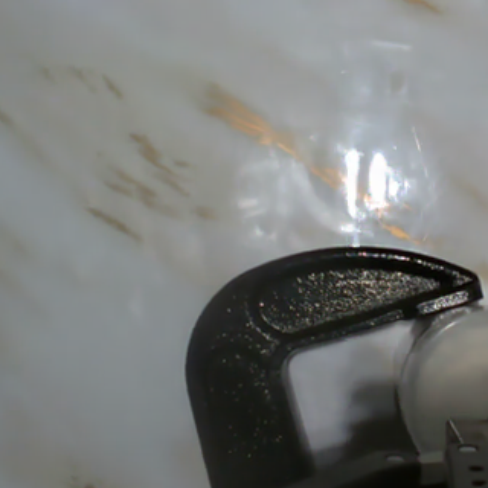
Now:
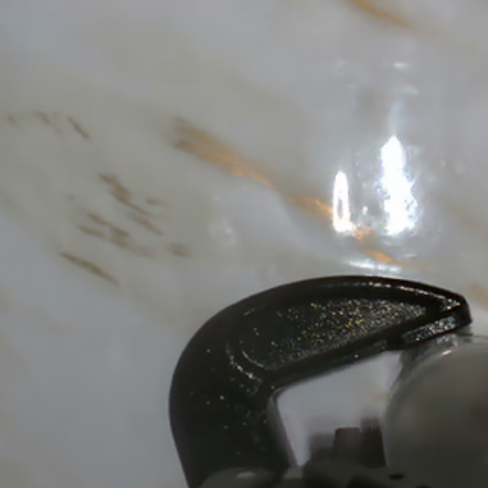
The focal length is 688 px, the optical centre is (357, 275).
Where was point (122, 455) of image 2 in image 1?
[135, 407]
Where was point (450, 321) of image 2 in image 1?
[463, 295]
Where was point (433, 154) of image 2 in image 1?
[454, 138]
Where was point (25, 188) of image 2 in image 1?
[55, 141]
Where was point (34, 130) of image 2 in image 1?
[67, 85]
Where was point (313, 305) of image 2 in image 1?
[331, 273]
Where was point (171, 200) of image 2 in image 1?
[199, 164]
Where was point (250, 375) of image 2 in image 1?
[267, 337]
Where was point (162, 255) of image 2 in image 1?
[186, 216]
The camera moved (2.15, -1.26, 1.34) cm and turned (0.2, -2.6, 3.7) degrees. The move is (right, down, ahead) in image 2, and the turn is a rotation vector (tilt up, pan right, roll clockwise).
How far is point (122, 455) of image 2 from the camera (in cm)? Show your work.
In image 1: (135, 407)
Lens distortion: small
Corrected for the turn = (135, 407) rotated by (-0.2, 2.6, -3.7) degrees = (178, 421)
Disparity in x = 178 - 122 = 56 px
Pixels from centre = 178 - 357 = -179 px
Depth = (focal length × move right - pixels from centre × move ahead) / disparity = (688 × 2.15 - (-179) × 1.34) / 56 = (1479.2 - (-239.86)) / 56 = 1719.06 / 56 = 30.7 cm
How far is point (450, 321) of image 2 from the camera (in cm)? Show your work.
In image 1: (463, 295)
Lens distortion: small
Corrected for the turn = (463, 295) rotated by (-0.2, 2.6, -3.7) degrees = (496, 290)
Disparity in x = 496 - 450 = 46 px
Pixels from centre = 496 - 357 = 139 px
Depth = (focal length × move right - pixels from centre × move ahead) / disparity = (688 × 2.15 - 139 × 1.34) / 46 = (1479.2 - 186.26) / 46 = 1292.94 / 46 = 28.1 cm
